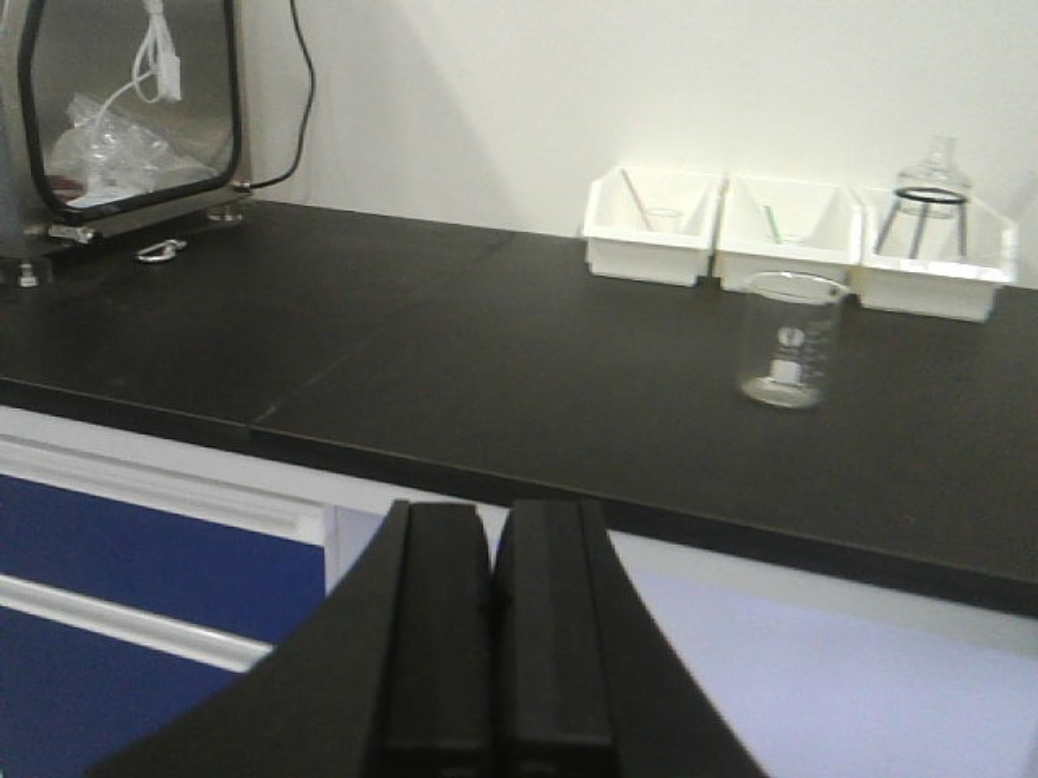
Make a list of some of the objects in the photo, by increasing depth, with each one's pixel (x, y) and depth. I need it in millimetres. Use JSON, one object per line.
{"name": "glass beaker", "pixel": [790, 321], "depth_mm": 635}
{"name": "small metal clamp", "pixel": [81, 235], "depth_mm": 858}
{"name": "white plastic bin", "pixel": [939, 281], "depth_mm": 914}
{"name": "clear glass flask", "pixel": [939, 170], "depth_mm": 927}
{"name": "small metal clamp", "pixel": [162, 252], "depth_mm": 991}
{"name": "clear plastic bag", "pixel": [111, 156], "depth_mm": 1007}
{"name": "white power plug", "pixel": [156, 55], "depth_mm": 1017}
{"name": "metal chamber", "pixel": [213, 34], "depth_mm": 1082}
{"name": "white plastic bin", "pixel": [643, 224], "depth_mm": 1114}
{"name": "white plastic bin", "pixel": [789, 226], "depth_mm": 1141}

